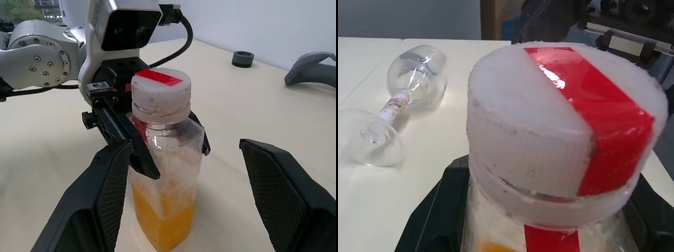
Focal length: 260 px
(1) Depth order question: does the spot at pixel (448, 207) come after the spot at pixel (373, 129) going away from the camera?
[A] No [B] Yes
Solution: A
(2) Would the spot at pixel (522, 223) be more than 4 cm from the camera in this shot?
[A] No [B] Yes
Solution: B
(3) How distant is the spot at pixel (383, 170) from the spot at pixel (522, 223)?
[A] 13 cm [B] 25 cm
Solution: B
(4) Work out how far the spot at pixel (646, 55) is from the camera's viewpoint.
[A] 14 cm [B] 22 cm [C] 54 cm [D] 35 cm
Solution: A
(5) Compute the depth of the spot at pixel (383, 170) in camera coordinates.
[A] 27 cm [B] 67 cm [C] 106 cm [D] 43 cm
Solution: A
